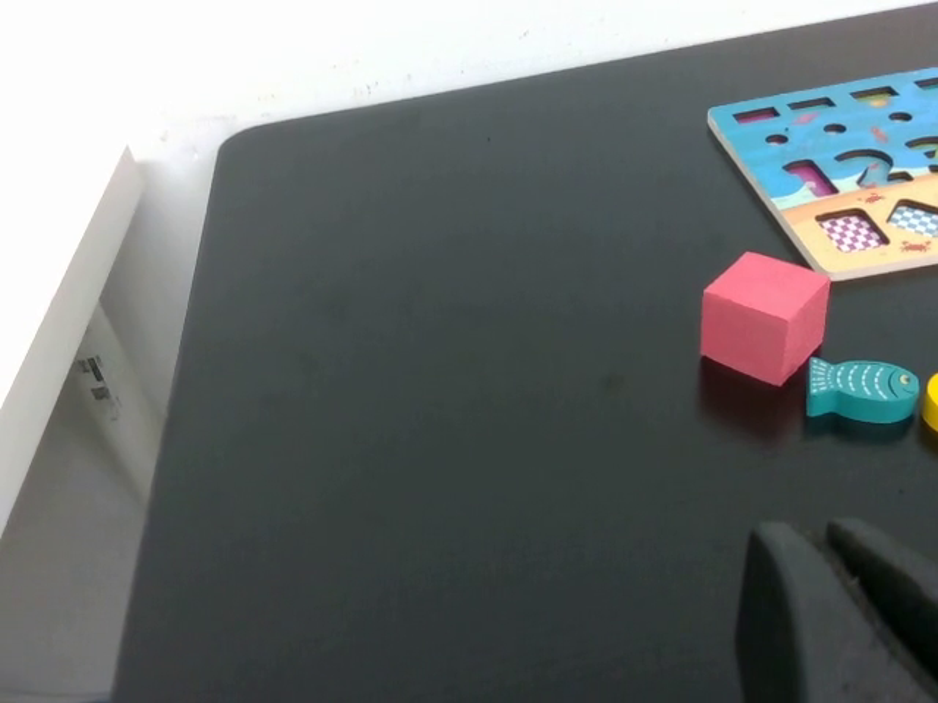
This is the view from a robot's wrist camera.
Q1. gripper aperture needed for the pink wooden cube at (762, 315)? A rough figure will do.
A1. roughly 47 millimetres

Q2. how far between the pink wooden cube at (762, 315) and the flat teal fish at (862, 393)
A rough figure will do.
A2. roughly 41 millimetres

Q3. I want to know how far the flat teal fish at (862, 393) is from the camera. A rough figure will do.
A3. 300 millimetres, roughly.

